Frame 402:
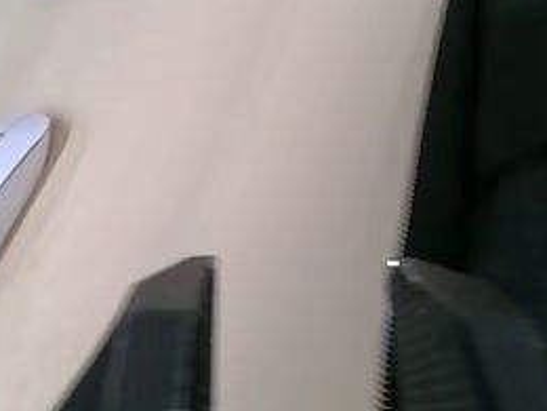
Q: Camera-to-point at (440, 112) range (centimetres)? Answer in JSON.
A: {"result_cm": 21.7}
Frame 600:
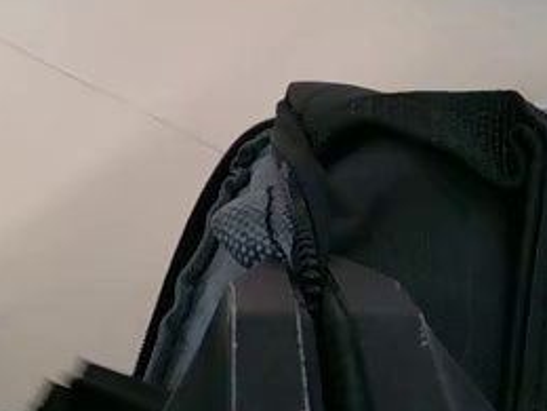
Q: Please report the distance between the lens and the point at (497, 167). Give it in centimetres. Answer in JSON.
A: {"result_cm": 13.6}
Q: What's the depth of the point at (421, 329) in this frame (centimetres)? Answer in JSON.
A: {"result_cm": 7.6}
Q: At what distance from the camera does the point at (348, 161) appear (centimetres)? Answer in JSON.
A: {"result_cm": 13.2}
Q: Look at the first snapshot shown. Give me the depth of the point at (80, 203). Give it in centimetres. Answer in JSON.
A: {"result_cm": 34.4}
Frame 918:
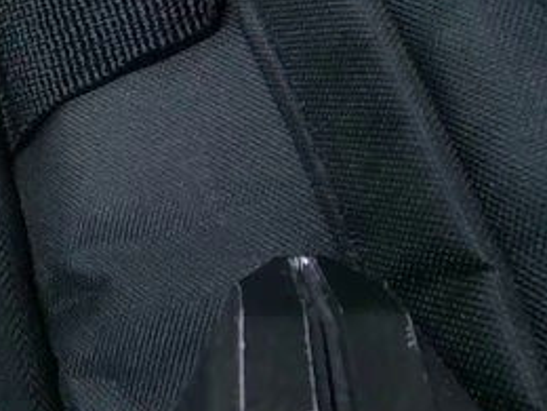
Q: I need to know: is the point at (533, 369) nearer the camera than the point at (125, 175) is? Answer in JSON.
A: {"result": true}
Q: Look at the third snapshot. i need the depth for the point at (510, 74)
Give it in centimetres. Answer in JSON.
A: {"result_cm": 9.9}
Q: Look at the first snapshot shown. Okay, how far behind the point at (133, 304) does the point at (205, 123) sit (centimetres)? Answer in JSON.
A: {"result_cm": 23.3}
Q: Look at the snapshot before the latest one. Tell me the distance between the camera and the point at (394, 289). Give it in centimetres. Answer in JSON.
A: {"result_cm": 8.5}
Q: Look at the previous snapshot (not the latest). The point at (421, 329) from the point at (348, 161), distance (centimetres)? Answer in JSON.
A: {"result_cm": 5.8}
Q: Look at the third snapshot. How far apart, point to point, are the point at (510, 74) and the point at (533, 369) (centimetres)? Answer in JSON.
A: {"result_cm": 3.5}
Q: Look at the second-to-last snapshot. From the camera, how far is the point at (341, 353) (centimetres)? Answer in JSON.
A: {"result_cm": 7.4}
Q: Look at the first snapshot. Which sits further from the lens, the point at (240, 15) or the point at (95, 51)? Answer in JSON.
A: {"result": "point at (95, 51)"}
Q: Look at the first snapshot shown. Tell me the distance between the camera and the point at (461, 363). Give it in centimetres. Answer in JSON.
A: {"result_cm": 7.2}
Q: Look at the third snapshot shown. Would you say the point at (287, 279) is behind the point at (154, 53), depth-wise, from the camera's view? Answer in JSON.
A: {"result": false}
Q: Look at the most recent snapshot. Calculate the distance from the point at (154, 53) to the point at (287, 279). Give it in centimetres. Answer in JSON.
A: {"result_cm": 4.9}
